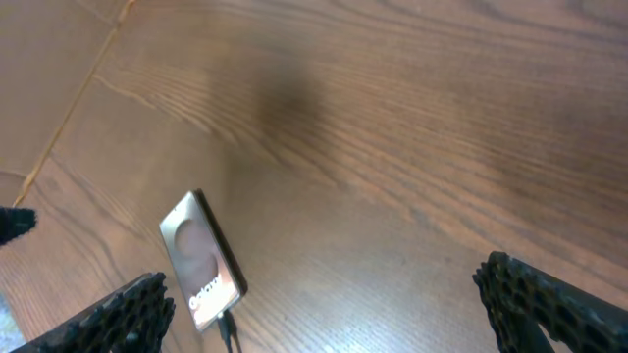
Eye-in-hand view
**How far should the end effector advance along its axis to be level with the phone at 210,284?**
21 centimetres.

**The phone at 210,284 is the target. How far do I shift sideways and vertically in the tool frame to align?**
Left 12 centimetres, down 20 centimetres.

